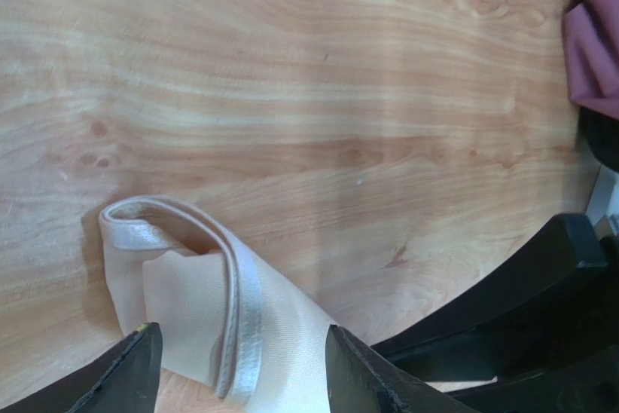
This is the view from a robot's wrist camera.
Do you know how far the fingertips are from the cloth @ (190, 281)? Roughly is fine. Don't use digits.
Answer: Twenty-six millimetres.
